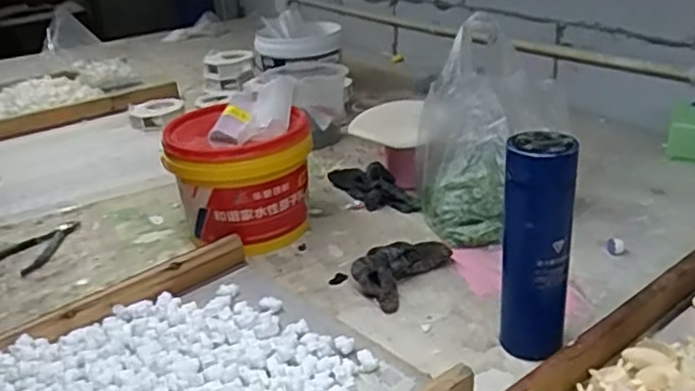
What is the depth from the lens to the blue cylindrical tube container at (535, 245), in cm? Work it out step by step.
Edges: (543, 130), (533, 360)
Physical size across the line of sight ≈ 22.3 cm
Size in the image = √((543 - 533)² + (360 - 130)²) = 230 px
Focal length ≈ 640 px
Distance from the camera = focal length · physical size / size in the image = 640 · 22.3 / 230 = 62.1 cm
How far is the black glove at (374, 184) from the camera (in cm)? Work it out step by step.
Edges: (327, 173), (420, 210)
Physical size across the line of sight ≈ 15.8 cm
Size in the image = √((420 - 327)² + (210 - 173)²) = 100 px
Distance from the camera = focal length · physical size / size in the image = 640 · 15.8 / 100 = 101.1 cm
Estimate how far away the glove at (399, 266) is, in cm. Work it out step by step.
Edges: (380, 307), (446, 245)
Physical size across the line of sight ≈ 11.4 cm
Size in the image = √((446 - 380)² + (307 - 245)²) = 91 px
Distance from the camera = focal length · physical size / size in the image = 640 · 11.4 / 91 = 80.2 cm
